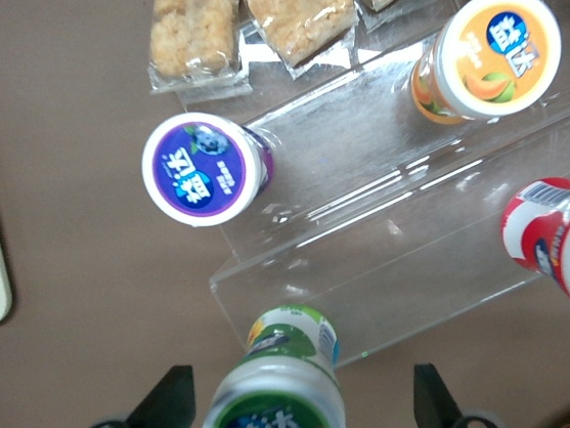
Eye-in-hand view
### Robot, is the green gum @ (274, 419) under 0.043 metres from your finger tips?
yes

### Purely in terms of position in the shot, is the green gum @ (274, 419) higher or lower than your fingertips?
lower

